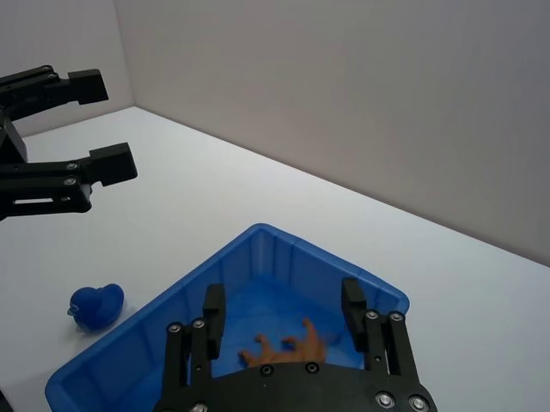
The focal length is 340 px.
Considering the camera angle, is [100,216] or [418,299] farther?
[100,216]

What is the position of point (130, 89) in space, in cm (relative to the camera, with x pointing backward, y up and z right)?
(-84.5, 29.4, -36.0)

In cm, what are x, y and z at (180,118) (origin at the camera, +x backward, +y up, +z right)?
(-77.9, 20.2, -21.3)

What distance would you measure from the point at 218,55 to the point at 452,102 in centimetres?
41.3

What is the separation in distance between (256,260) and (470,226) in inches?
12.61

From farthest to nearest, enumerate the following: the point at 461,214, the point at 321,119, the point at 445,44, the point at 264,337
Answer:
the point at 321,119 → the point at 461,214 → the point at 445,44 → the point at 264,337

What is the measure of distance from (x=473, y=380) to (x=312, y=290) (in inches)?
6.70

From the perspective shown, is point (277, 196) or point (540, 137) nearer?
point (540, 137)

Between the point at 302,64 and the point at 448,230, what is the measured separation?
335mm

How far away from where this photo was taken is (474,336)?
13.85 inches

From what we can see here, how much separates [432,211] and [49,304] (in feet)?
1.704

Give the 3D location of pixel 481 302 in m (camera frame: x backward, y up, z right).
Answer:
(-0.388, -0.111, 0.241)

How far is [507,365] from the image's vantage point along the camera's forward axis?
12.84 inches

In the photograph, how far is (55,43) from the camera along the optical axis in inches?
26.86

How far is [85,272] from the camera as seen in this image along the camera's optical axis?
0.409 meters

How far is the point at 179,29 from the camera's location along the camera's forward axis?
0.656m

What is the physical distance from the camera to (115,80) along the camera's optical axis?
31.77 inches

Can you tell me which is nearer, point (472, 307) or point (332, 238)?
point (472, 307)

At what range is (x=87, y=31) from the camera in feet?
2.353

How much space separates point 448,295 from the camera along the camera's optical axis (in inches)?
15.54

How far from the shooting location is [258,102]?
621 mm

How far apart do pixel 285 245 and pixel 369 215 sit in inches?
8.08

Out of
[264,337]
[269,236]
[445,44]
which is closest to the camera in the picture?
[264,337]
